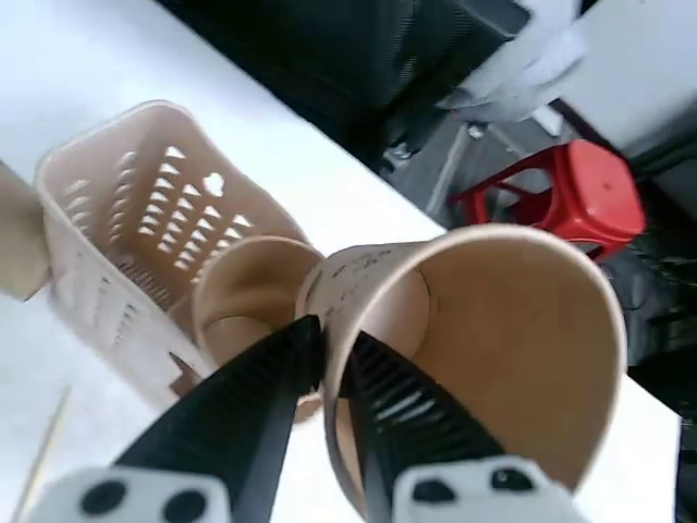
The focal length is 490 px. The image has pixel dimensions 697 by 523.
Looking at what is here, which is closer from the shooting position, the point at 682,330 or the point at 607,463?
the point at 607,463

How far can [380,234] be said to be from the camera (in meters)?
0.471

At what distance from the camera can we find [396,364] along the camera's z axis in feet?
0.370

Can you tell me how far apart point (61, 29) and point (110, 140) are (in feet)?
0.873

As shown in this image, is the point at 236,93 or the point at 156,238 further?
the point at 236,93

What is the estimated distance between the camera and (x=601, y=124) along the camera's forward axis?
6.403ft

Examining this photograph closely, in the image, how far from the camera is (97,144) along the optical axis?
20.5cm

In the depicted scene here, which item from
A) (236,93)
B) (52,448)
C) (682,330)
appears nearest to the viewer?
(52,448)

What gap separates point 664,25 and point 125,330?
6.436 feet

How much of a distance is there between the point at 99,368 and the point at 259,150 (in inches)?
8.82

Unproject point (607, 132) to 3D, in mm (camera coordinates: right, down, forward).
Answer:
(1045, -482, 1964)

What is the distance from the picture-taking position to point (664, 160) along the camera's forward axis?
1.904 m

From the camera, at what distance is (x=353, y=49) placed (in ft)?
1.838

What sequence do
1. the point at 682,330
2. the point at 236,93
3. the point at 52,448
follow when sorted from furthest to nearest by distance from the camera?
1. the point at 682,330
2. the point at 236,93
3. the point at 52,448

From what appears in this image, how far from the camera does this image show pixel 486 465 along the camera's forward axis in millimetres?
80

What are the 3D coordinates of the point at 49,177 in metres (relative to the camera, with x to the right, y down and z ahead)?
(-0.113, -0.030, 0.192)

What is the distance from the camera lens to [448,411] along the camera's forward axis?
96 millimetres

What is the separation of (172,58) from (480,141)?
1.445m

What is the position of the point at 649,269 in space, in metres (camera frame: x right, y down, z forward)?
(1.223, 0.061, 1.980)

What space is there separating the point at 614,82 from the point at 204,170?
6.530 ft

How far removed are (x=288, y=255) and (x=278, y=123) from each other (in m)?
0.263

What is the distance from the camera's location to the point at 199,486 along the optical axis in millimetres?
76

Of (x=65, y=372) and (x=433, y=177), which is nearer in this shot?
(x=65, y=372)
